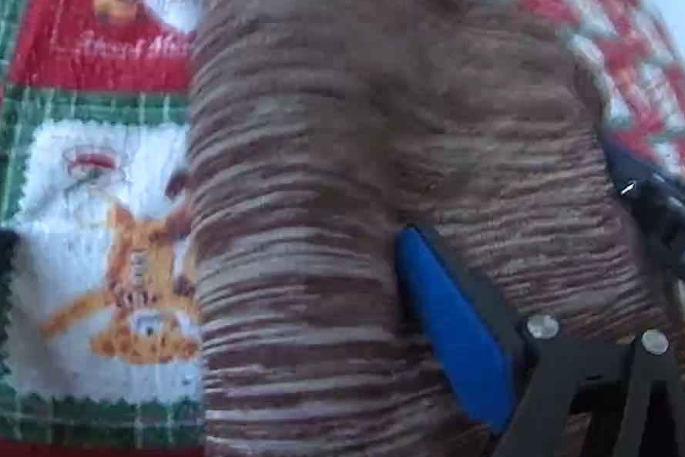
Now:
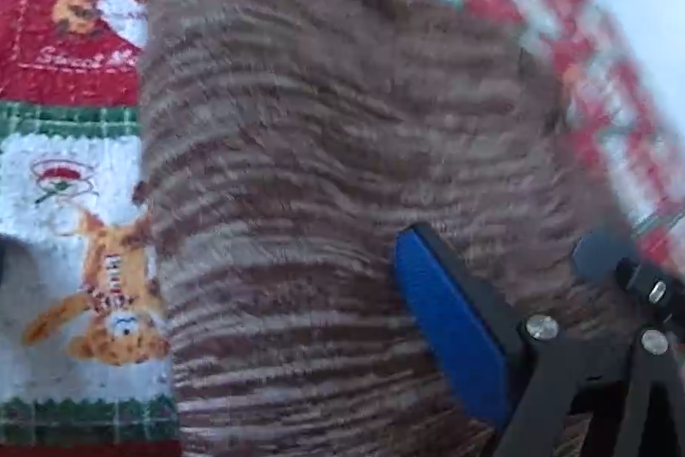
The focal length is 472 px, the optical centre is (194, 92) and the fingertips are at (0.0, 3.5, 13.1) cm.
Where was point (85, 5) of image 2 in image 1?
out of view
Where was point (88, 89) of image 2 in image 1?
[128, 74]
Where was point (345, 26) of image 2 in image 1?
[405, 17]
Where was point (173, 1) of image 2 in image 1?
out of view
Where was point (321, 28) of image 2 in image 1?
[382, 18]
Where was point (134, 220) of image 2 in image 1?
[165, 214]
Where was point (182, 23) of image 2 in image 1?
[248, 0]
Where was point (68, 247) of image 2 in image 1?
[93, 240]
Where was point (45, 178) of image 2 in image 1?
[77, 165]
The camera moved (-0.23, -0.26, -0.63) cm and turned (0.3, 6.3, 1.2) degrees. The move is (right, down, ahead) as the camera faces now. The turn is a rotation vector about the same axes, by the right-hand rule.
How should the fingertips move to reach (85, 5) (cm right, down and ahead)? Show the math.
In image 1: out of view, so can't triangulate
Depth ≈ 16.4 cm
Right of the camera = (x - centre x) × depth / focal length = (85 - 194) × 16.4 / 472 = -3.8 cm
Down from the camera = (y - centre y) × depth / focal length = (5 - 92) × 16.4 / 472 = -3.0 cm
From the fingertips = (right, down, depth) - fingertips = (-3.8, -3.0, 16.4) - (0.0, 3.5, 13.1) = (-3.8, -6.5, 3.3) cm
Would the fingertips close on that exact spot? no
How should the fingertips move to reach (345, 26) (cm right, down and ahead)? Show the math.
In image 1: (405, 17)
Lens distortion: too large to triangulate
Depth ≈ 14.7 cm
Right of the camera ≈ 4.9 cm
Down from the camera ≈ -2.1 cm
From the fingertips = (right, down, depth) - fingertips = (4.9, -2.1, 14.7) - (0.0, 3.5, 13.1) = (4.9, -5.6, 1.6) cm
Would the fingertips close on that exact spot? no
